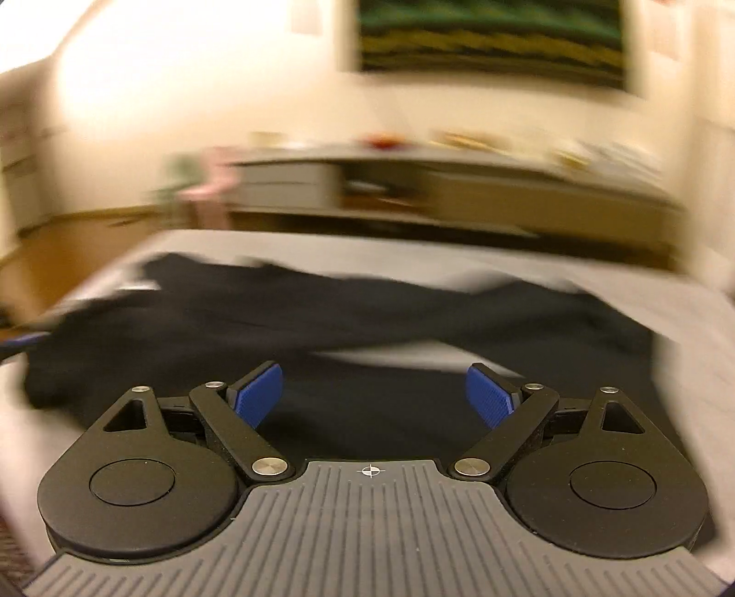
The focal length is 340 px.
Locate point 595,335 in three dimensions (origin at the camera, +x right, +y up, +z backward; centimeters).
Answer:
(27.2, -5.3, -35.9)

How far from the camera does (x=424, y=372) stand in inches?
13.14

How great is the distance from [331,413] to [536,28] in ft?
5.65

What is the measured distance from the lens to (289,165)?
1641mm

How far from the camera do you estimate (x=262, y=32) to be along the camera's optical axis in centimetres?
159.9

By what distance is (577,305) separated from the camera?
38.4 cm

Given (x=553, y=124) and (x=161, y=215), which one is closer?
(x=553, y=124)

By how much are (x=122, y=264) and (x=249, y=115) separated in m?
1.73

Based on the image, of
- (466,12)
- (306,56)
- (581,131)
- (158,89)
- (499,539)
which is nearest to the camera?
(499,539)

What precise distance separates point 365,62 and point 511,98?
0.75 meters

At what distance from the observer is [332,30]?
1494 millimetres

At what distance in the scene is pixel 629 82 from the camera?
104.8 centimetres

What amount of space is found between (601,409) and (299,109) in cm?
213.9

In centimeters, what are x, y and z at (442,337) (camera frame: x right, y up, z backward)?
(7.4, -5.0, -37.4)

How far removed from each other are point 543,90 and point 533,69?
0.506ft

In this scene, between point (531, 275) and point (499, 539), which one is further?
point (531, 275)

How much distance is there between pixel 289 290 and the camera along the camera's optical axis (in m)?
0.46

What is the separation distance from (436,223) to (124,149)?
3.05m

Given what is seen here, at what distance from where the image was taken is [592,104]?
4.147 ft

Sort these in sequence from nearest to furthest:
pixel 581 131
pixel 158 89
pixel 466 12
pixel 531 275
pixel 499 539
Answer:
1. pixel 499 539
2. pixel 531 275
3. pixel 466 12
4. pixel 581 131
5. pixel 158 89

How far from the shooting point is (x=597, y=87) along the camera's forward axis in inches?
45.62

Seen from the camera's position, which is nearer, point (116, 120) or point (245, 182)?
point (245, 182)

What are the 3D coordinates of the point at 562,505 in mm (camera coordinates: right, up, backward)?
(34, -38, -46)
